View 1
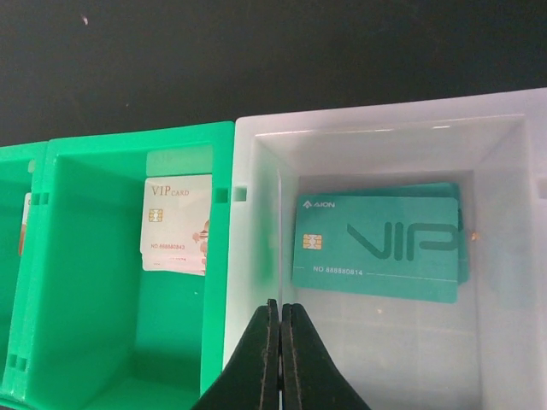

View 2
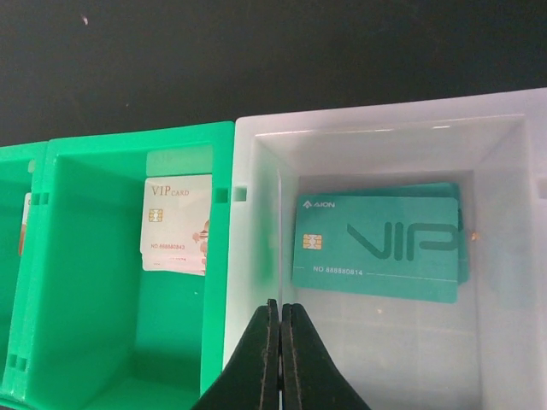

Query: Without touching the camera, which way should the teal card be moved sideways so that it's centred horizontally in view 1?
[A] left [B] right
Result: [A]
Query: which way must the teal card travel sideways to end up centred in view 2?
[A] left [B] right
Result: [A]
